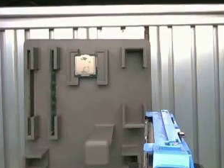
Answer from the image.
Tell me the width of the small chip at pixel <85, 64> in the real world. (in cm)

3.4

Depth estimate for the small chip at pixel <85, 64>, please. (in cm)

44.9

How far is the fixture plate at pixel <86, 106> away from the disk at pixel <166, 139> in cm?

31.6

